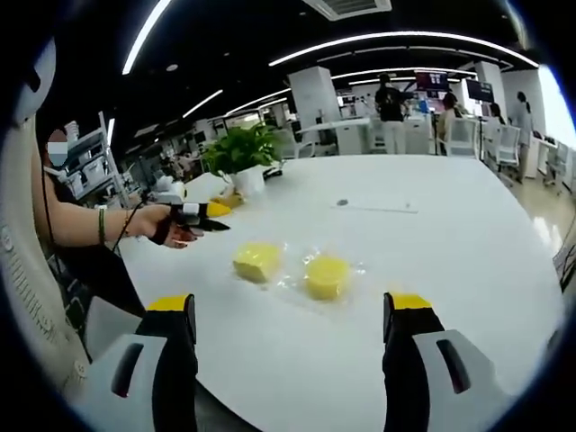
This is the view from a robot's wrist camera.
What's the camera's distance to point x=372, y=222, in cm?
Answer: 46.5 cm
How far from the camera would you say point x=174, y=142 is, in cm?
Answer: 501.8 cm
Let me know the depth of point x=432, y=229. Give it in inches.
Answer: 14.5 in
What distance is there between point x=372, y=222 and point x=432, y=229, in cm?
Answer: 16.5 cm
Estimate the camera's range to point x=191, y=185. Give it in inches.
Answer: 61.2 in
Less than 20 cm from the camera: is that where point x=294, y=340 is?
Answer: No
